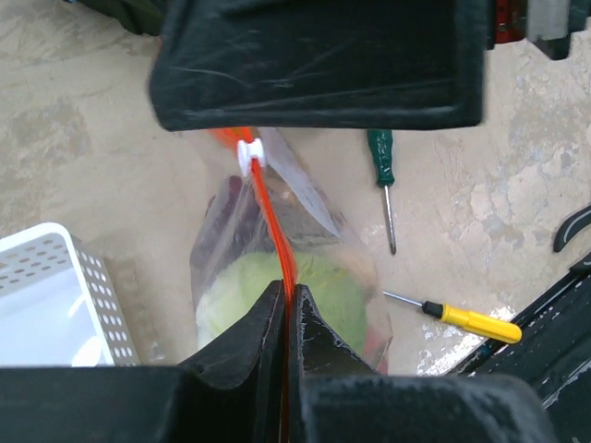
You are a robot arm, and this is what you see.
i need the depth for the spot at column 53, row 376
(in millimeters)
33mm.
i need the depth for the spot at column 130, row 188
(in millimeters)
433mm.
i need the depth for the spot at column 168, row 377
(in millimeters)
33mm.
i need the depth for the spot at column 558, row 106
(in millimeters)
471mm.
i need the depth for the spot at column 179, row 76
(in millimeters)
98mm.
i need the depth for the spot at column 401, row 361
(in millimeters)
388mm.
